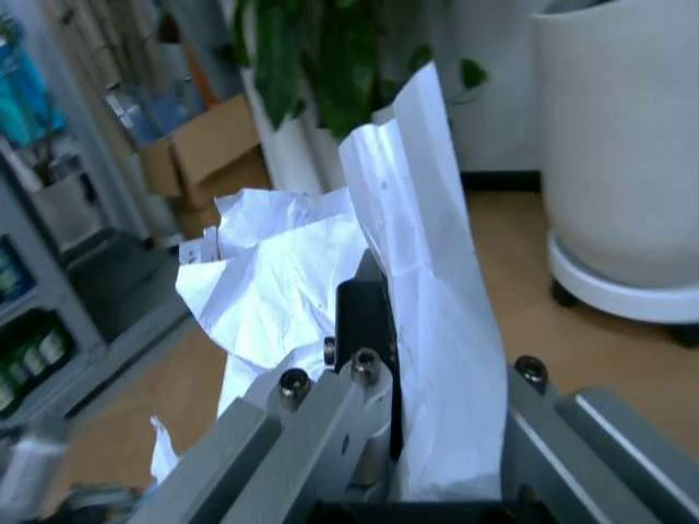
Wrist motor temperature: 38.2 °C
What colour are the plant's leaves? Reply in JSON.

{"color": "green"}

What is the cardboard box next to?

The cardboard box is next to a white post, behind the crumpled paper.

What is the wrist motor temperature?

The wrist motor temperature is 38.2 °C.

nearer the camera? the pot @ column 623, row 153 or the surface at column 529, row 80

pot @ column 623, row 153

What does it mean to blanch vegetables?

Boil briefly, then cool in ice water

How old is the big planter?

I can't tell the planter's age from the photo.

